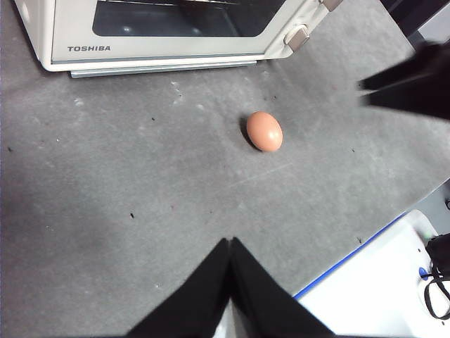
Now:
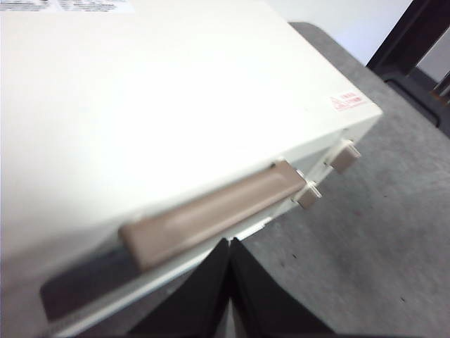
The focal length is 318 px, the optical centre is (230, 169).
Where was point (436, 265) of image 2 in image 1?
[387, 140]
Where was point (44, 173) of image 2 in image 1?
out of view
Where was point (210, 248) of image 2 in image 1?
[213, 50]
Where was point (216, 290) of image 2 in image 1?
on the gripper
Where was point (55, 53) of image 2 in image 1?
out of view
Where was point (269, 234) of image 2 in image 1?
[258, 76]
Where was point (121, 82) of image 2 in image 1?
out of view
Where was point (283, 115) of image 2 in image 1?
out of view
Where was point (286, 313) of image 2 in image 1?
on the gripper
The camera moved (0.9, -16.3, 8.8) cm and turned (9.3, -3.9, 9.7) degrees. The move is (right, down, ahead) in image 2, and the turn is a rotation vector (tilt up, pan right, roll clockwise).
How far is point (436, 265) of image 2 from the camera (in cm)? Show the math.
In image 1: (387, 140)
Lens distortion: small
With the camera's turn undone = (387, 140) rotated by (-9.3, 3.9, -9.7) degrees = (410, 163)
Parallax in y = 163 - 265 = -102 px
Pixels from centre = 163 - 169 = -6 px
Depth = (focal length · move down - pixels from centre · move ahead) / parallax = (318 · (-16.3) - (-6) · 8.8) / (-102) = (-5183.4 - (-52.8)) / (-102) = -5130.6 / (-102) = 50.3 cm
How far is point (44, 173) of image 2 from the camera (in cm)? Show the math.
In image 1: out of view, so can't triangulate
Depth ≈ 16.1 cm
